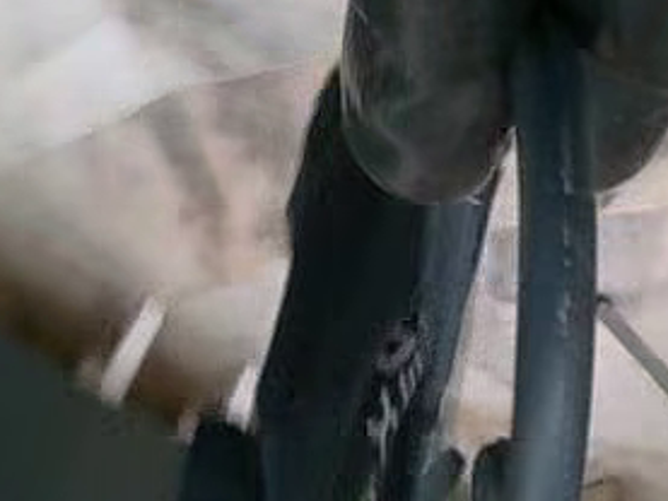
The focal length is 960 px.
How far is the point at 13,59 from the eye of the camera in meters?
1.24

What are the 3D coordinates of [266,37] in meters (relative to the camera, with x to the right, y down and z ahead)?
(-0.073, -0.239, 1.092)

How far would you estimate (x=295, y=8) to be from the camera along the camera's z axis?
3.445 ft

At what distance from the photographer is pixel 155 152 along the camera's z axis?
1294 mm

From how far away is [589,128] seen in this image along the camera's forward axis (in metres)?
0.07

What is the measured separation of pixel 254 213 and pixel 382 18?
1.26m

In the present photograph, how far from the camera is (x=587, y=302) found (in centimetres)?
7.3

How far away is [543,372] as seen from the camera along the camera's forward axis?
0.07 m

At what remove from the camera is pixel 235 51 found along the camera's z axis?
3.691 ft

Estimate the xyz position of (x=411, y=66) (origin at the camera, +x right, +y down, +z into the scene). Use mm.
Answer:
(6, -14, 74)

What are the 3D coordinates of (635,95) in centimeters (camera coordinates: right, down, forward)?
(2.4, -1.3, 7.5)

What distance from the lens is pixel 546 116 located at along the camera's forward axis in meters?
0.07

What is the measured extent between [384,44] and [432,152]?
14 mm

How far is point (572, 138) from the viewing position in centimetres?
7.4
